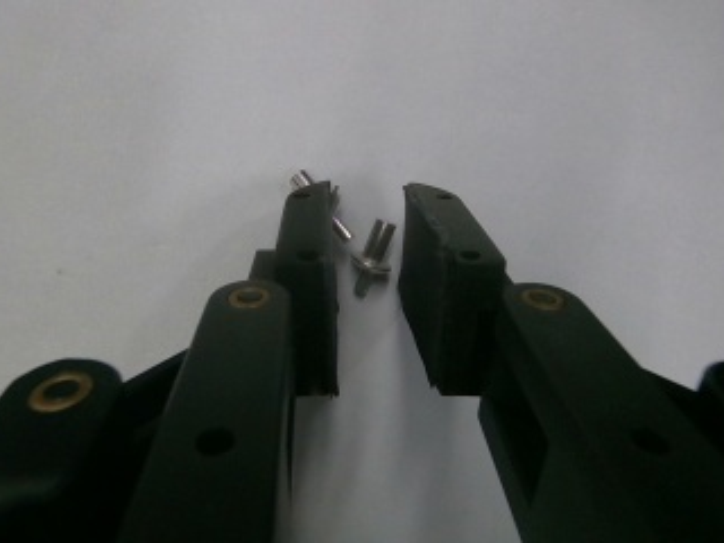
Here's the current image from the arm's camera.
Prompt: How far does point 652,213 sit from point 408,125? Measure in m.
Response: 0.068

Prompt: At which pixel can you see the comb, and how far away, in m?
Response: not in this picture

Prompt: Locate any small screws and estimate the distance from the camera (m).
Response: 372,252, 0.111 m

